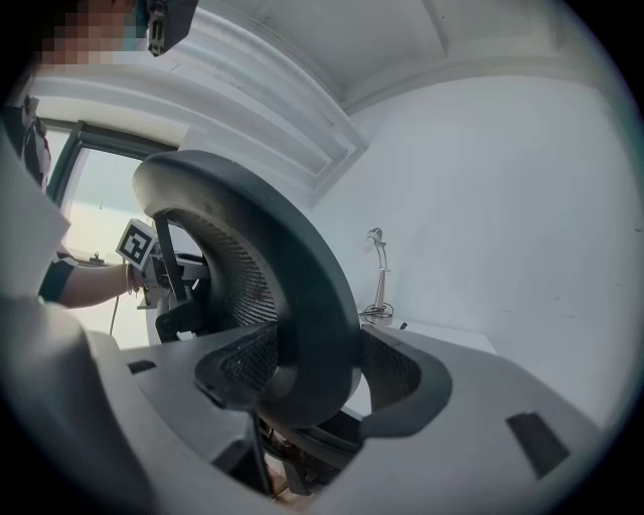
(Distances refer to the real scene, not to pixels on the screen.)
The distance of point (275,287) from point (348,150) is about 134.5 cm.
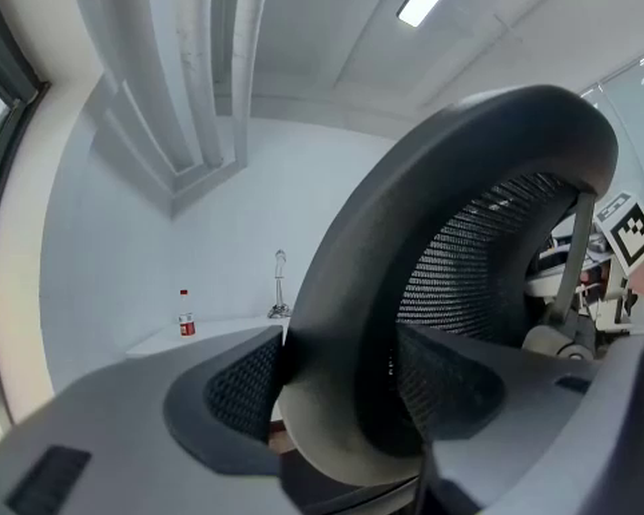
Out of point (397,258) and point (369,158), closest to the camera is point (397,258).
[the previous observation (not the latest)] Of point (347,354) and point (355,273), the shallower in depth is point (347,354).
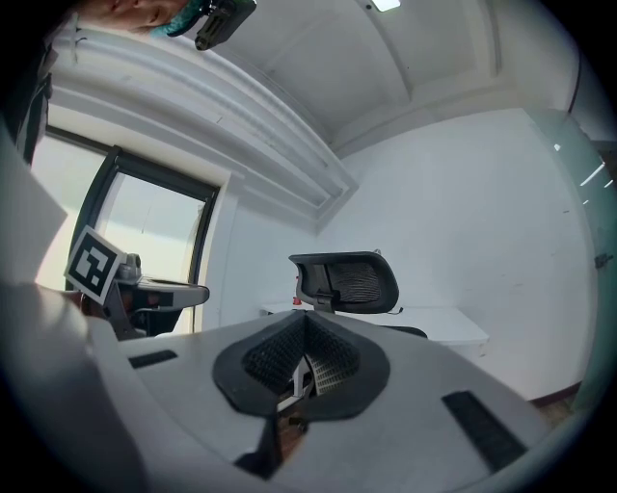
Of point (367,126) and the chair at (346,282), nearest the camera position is the chair at (346,282).
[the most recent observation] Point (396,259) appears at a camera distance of 101.4 cm.
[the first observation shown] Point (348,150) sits 109.3 cm from the camera.
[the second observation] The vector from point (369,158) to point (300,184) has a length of 82.8 cm.
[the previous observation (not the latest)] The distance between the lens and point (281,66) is 160.2 cm.
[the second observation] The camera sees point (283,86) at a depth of 173.7 cm.
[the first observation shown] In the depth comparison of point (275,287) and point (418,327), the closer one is point (275,287).
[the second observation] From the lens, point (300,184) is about 155.9 cm away.
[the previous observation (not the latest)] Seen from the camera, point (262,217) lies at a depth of 143.4 cm.
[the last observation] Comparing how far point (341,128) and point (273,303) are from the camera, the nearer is point (273,303).
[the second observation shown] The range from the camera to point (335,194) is 165.2 cm.
